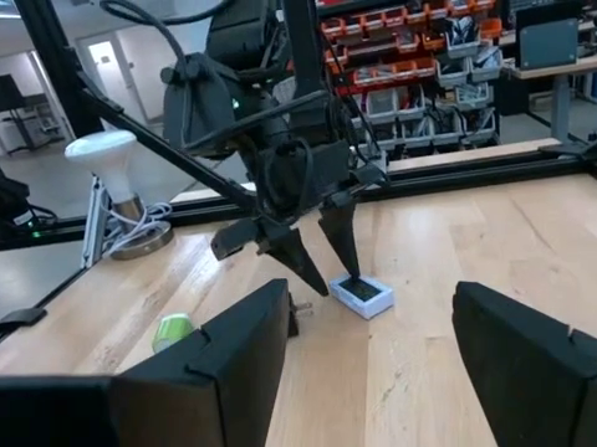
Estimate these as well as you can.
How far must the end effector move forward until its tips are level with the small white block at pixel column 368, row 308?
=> About 8.6 inches
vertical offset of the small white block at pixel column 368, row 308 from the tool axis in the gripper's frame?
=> 5.6 inches down
